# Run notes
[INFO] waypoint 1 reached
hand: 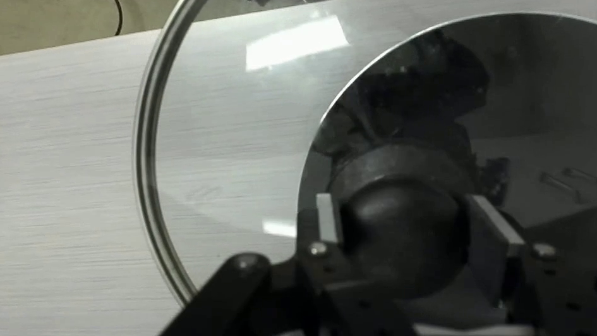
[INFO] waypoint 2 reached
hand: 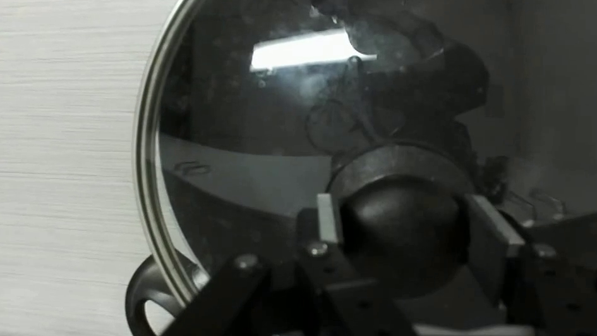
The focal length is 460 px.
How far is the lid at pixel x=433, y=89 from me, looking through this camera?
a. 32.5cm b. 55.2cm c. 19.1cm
c. 19.1cm
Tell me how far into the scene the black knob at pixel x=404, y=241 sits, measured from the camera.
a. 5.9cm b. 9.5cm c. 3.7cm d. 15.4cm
d. 15.4cm
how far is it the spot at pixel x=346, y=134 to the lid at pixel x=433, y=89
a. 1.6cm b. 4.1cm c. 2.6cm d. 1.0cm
b. 4.1cm
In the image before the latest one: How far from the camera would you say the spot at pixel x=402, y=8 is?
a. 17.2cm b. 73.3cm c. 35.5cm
c. 35.5cm
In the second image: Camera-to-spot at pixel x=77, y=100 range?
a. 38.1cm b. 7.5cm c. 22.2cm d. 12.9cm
a. 38.1cm
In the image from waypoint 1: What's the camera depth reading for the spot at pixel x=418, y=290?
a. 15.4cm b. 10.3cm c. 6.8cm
a. 15.4cm
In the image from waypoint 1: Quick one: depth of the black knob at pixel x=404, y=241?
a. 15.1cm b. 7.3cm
a. 15.1cm
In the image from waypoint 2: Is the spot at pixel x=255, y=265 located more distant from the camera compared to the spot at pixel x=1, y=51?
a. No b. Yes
a. No
